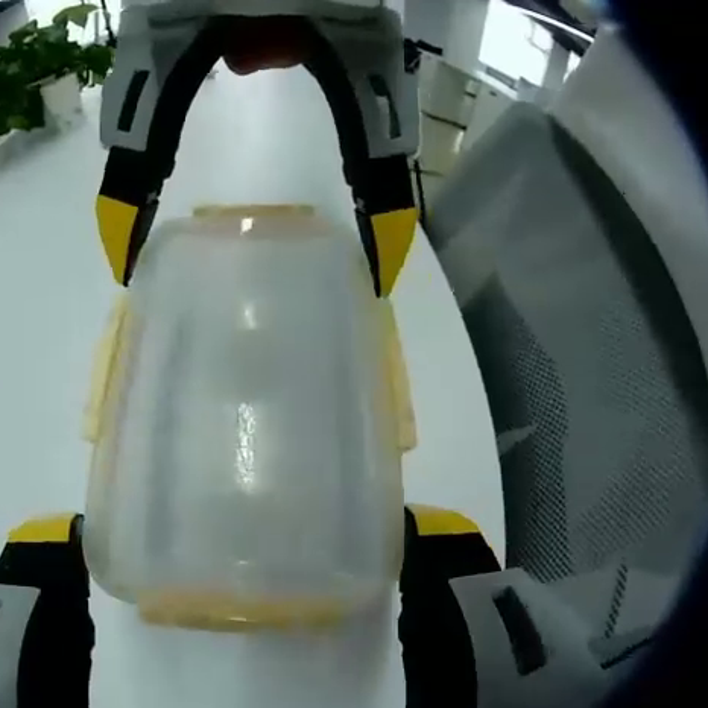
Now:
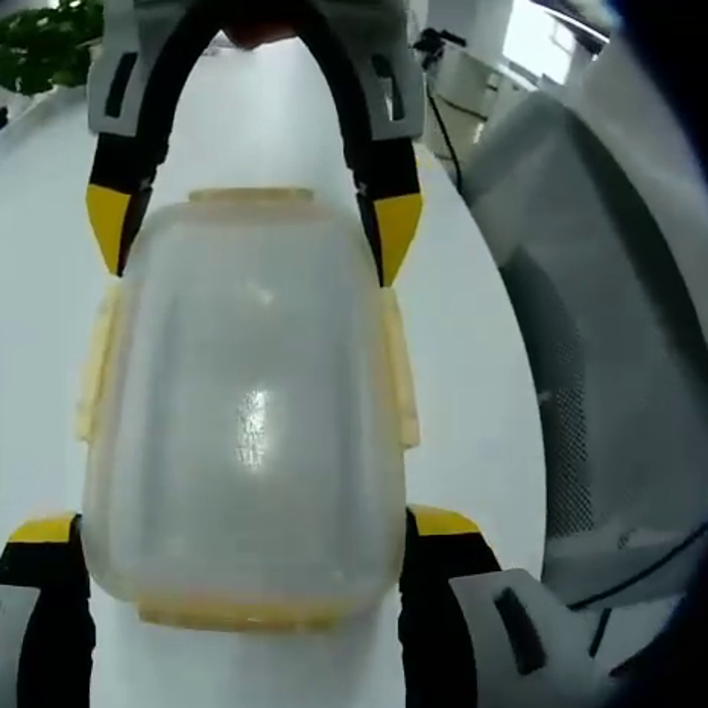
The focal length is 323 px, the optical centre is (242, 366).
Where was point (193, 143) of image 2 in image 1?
hidden
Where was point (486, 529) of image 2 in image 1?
hidden
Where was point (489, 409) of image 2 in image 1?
hidden
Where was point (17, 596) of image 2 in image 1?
on the gripper
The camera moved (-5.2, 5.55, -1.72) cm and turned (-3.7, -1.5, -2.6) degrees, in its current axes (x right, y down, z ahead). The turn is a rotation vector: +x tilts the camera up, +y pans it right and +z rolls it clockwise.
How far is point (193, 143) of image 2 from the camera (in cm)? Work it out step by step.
Match in image 1: hidden, so can't triangulate
Depth ≈ 28.4 cm
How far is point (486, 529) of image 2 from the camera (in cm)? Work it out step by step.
Match in image 1: hidden, so can't triangulate
Depth ≈ 13.8 cm
